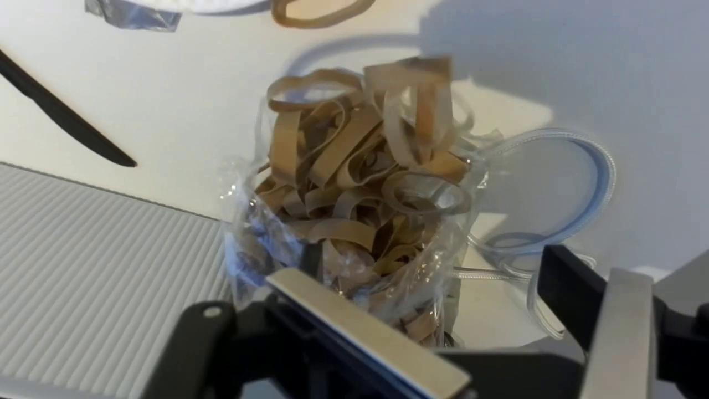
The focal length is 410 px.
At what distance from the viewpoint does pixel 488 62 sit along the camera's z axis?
0.748 feet

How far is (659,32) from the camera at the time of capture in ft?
0.681

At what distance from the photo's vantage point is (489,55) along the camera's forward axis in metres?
0.226

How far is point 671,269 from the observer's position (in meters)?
0.320

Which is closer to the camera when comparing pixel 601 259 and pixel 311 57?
pixel 311 57

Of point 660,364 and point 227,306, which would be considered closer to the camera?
point 660,364

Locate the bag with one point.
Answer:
[409, 291]

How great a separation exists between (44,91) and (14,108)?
3.5cm

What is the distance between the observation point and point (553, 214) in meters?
0.297

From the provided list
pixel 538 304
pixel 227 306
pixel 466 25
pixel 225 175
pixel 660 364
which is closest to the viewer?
pixel 660 364

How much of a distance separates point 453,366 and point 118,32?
264 mm

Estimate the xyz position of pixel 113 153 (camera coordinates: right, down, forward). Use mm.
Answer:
(-181, -35, 302)

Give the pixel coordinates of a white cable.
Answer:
(603, 177)

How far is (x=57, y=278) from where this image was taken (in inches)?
10.28

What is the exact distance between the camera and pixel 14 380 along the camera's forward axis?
21.3 cm

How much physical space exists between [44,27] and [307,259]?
237 mm

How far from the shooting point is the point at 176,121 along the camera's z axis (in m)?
0.278

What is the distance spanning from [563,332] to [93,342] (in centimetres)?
38.0

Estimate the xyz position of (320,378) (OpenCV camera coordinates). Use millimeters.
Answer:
(-8, 41, 94)
